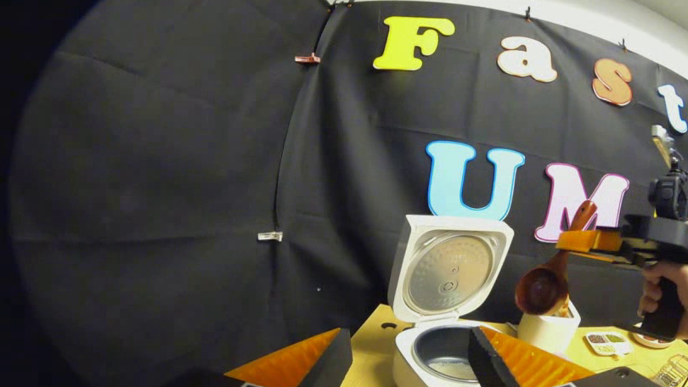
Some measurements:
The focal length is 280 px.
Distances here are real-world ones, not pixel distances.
- Work out how far the spot at pixel (x=499, y=300) is from the spot at pixel (x=436, y=83).
- 90.2 centimetres
- How far does the white chopstick holder located at (x=551, y=332) lie from the point of view of this shot?
- 43.0 centimetres
- distance from the divided dish located at (x=607, y=341) to the white chopstick holder located at (x=551, y=332)?
- 31.5 centimetres
